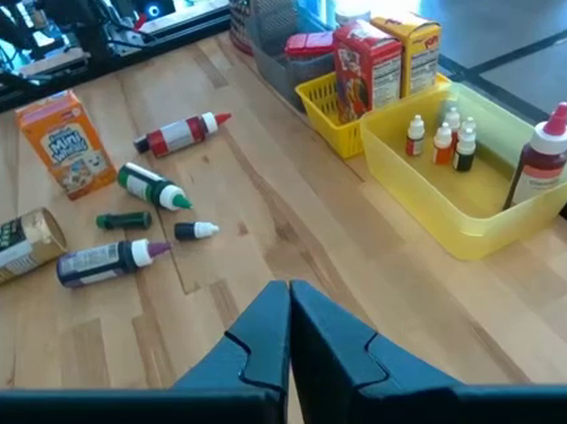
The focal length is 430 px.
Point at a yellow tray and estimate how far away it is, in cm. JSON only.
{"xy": [455, 211], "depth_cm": 35.2}
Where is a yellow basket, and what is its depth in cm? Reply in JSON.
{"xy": [317, 92], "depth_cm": 54.3}
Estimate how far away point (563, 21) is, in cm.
220.3
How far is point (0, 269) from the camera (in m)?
0.453
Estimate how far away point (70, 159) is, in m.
0.525
